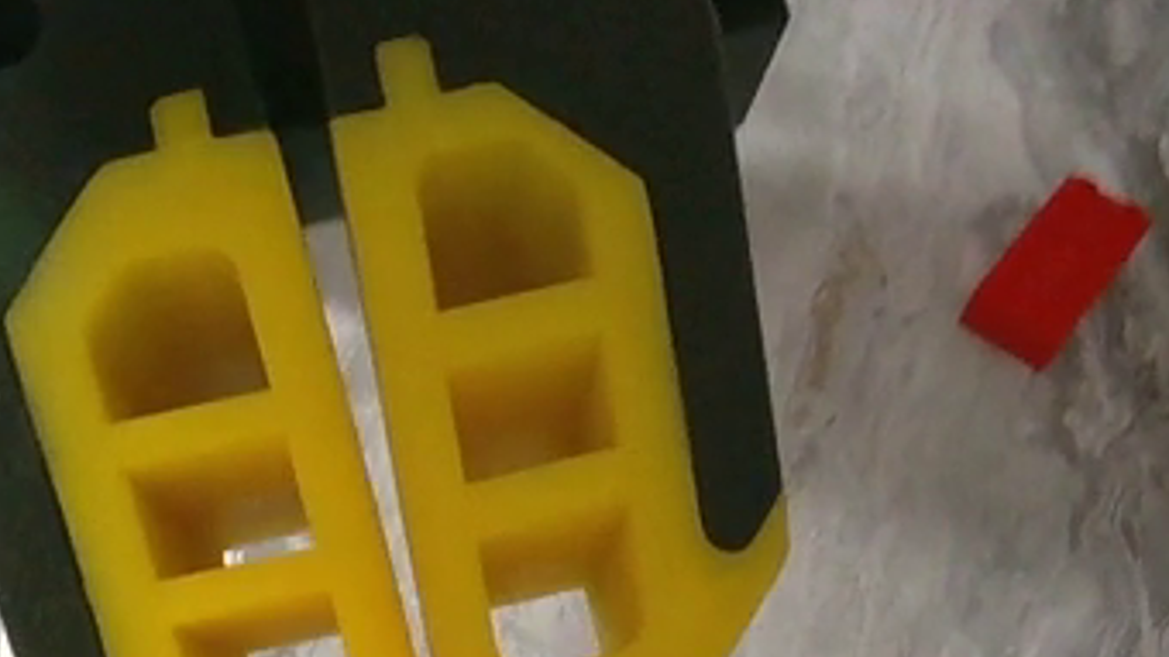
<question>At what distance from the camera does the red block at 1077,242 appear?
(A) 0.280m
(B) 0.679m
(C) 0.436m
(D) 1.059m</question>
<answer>(C) 0.436m</answer>
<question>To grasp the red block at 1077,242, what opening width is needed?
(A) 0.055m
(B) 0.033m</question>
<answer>(B) 0.033m</answer>
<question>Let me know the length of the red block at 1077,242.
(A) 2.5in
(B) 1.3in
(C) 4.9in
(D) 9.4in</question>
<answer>(A) 2.5in</answer>
